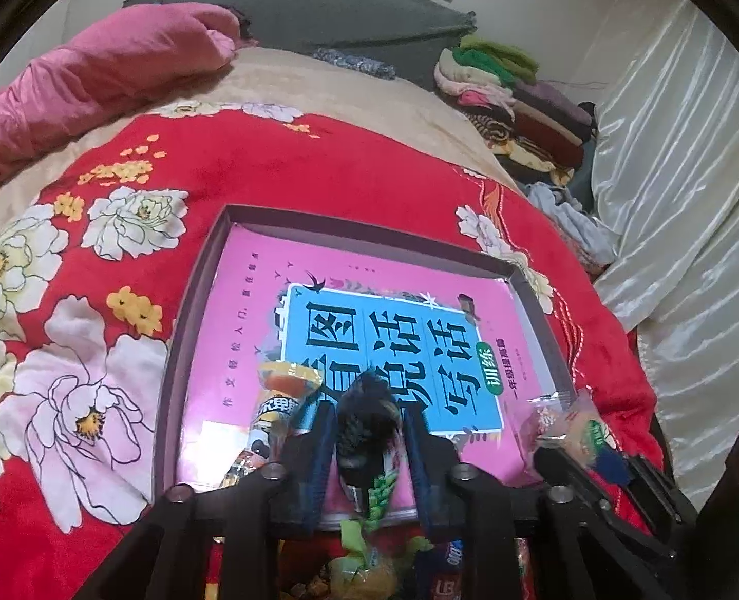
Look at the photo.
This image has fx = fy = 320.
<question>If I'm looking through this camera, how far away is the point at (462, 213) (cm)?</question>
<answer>42.5 centimetres</answer>
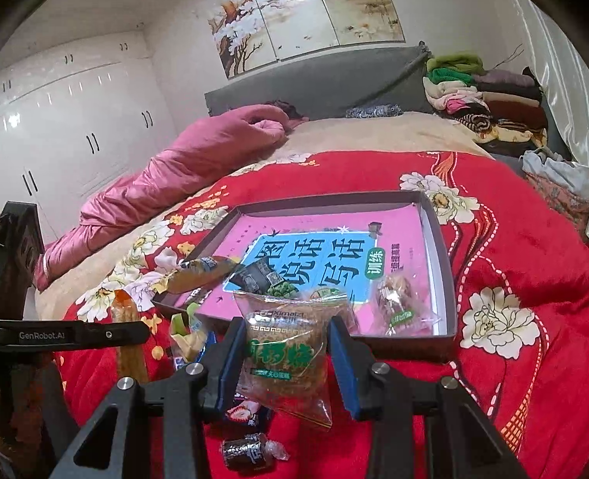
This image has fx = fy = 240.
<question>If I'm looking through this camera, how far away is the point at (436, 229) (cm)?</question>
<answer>22.3 centimetres</answer>
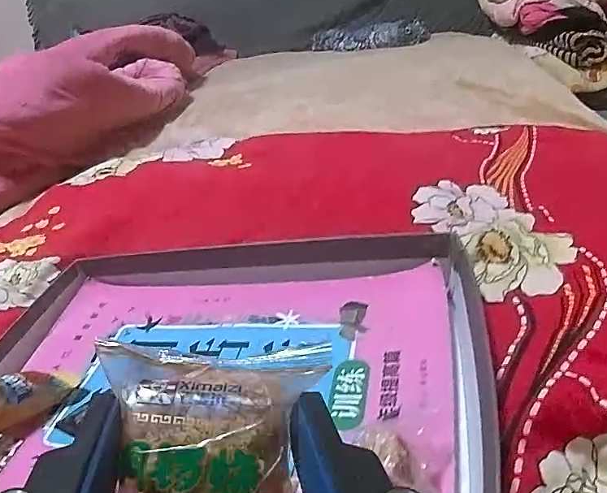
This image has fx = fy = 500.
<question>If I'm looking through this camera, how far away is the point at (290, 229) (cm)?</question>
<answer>43.8 centimetres</answer>
